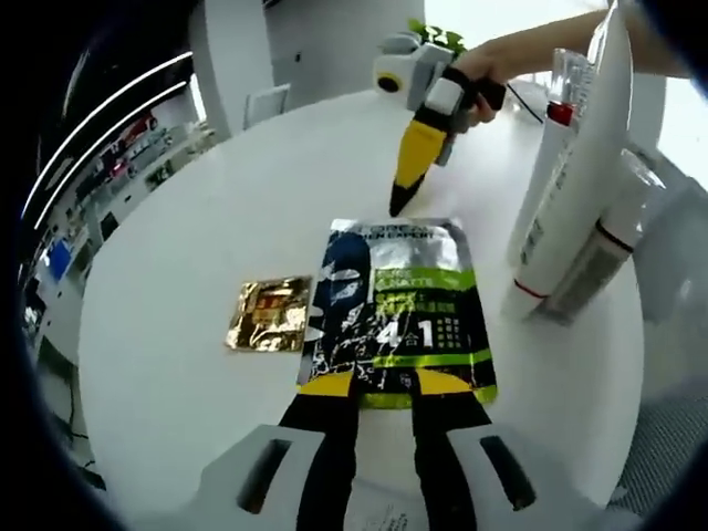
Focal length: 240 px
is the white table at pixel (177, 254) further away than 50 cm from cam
Nope.

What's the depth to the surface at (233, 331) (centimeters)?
15.3 cm.

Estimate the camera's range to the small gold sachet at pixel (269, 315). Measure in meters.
0.161 m.

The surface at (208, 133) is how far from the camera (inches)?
58.6 in.

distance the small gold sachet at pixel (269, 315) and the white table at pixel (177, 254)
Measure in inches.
8.0 in.

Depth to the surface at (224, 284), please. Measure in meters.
0.186 m.

